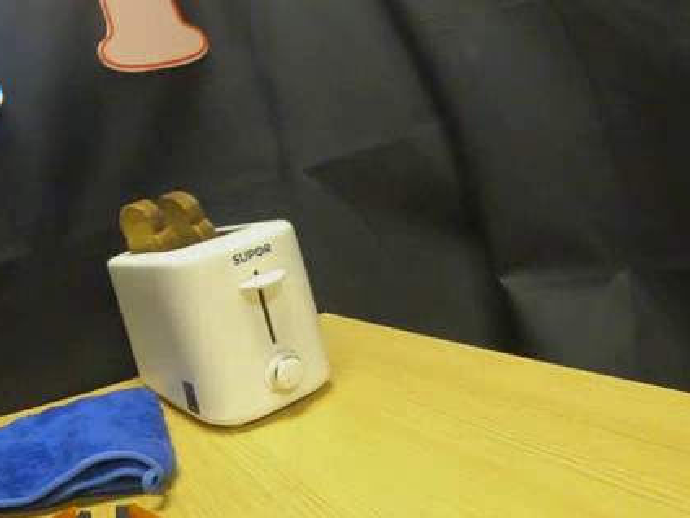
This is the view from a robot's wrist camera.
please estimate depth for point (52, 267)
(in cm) It's about 53.0 centimetres away.
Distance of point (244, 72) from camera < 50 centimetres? No
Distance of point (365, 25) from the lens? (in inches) Estimated at 28.1 inches.
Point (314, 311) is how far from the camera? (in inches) About 17.2 inches.
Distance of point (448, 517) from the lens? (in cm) 23.4 centimetres, roughly.
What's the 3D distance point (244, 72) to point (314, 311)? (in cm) Somewhere around 47.5 centimetres.
